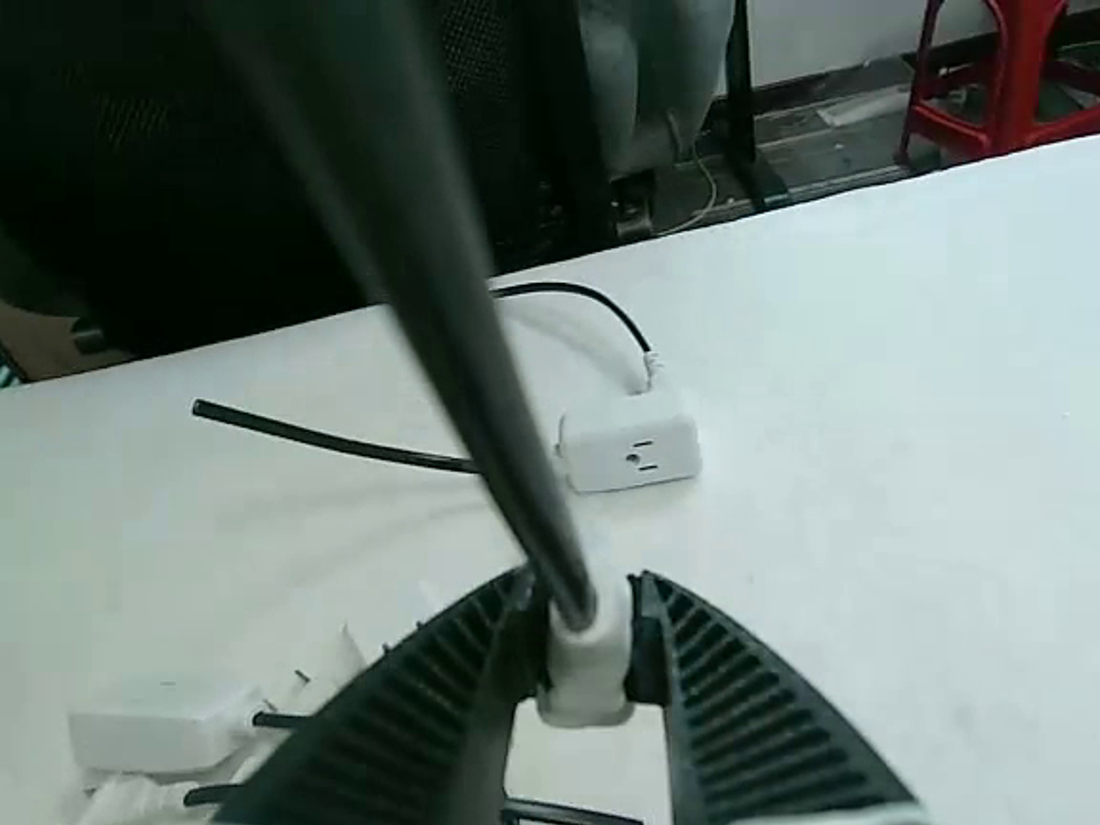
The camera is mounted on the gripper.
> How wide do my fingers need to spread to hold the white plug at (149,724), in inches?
About 1.1in.
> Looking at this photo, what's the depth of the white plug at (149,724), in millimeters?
That's 247mm.
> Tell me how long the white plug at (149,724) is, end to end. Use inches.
Around 2.1in long.
